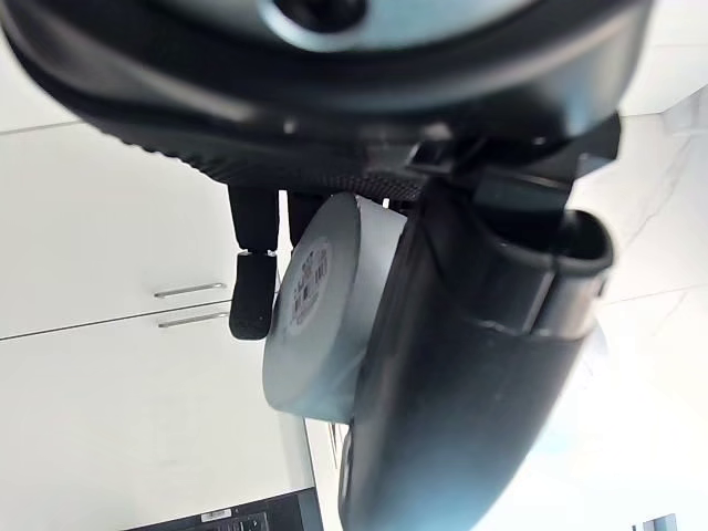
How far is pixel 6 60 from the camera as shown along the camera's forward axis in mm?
500

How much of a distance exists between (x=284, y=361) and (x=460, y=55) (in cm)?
9.2

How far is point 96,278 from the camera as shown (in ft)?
2.345

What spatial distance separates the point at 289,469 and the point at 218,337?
0.318 metres

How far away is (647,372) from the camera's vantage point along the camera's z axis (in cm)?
103.0

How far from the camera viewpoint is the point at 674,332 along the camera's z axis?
1.046 metres

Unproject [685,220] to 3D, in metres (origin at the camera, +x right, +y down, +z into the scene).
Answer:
(1.025, -0.186, 1.076)

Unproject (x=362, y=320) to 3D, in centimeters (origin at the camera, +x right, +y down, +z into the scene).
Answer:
(-0.1, 1.0, 8.4)

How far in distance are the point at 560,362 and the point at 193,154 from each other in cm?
8.2

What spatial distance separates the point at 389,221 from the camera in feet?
0.320

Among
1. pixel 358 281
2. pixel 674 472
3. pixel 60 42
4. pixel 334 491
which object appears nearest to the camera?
pixel 60 42

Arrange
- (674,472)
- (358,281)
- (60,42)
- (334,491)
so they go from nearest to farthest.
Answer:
1. (60,42)
2. (358,281)
3. (334,491)
4. (674,472)

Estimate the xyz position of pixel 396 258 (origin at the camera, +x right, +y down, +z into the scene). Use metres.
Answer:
(0.006, -0.004, 0.068)

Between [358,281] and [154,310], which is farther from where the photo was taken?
[154,310]

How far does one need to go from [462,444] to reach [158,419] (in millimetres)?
827

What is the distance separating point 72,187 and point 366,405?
937mm

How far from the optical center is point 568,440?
12.9 centimetres

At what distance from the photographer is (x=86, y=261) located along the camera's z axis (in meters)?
0.715

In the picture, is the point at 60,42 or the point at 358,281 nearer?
the point at 60,42

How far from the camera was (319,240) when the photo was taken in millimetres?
112

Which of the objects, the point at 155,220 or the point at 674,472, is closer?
the point at 155,220

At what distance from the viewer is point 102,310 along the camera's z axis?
2.330 ft

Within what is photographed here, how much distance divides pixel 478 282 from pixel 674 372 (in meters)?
1.385
